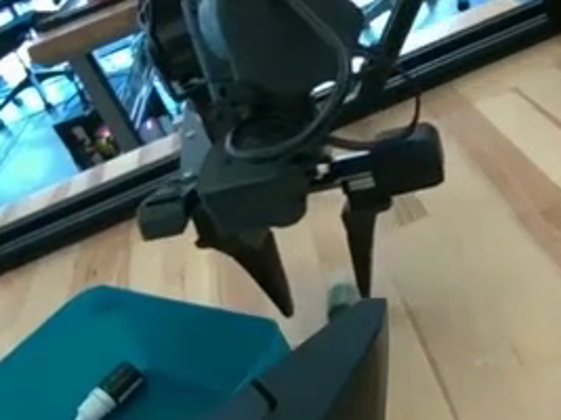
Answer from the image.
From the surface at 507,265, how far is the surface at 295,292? 15.4 cm
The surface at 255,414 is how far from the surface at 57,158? 388.3 cm
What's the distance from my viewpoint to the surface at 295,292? 48.9 cm
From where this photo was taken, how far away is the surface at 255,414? 6.9 cm
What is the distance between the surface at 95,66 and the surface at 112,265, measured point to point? 147.0 cm
